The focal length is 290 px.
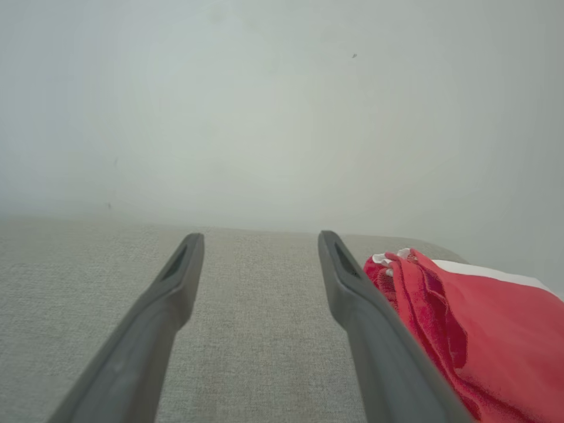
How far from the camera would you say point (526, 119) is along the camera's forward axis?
0.474 m

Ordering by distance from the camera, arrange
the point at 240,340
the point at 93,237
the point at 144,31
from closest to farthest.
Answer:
the point at 240,340 → the point at 93,237 → the point at 144,31

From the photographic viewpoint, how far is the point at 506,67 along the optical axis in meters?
0.429

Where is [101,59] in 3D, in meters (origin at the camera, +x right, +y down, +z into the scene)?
(-0.256, -0.216, 0.392)

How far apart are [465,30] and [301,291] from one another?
427 millimetres

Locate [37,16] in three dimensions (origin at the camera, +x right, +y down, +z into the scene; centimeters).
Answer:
(-32.6, -26.1, 35.5)

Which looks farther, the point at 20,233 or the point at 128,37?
the point at 128,37

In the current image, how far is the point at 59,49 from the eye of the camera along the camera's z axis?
37.8cm

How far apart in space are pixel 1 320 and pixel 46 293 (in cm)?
3.2

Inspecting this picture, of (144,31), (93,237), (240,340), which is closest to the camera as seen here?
(240,340)

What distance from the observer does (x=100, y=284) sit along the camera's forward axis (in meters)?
0.231

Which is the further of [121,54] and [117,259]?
[121,54]

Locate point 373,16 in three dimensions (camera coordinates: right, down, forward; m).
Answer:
(0.123, -0.263, 0.388)

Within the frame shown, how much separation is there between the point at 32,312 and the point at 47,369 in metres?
0.053

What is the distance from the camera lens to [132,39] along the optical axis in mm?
381

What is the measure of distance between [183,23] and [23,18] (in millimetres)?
217

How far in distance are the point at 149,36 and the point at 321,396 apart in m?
0.459

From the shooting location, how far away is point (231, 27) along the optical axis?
38.3cm

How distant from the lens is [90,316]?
20.2 cm

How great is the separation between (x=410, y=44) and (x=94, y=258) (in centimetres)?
47.4

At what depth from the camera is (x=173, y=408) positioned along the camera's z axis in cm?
16.4

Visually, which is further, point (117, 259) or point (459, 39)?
point (459, 39)

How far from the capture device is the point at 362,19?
388mm
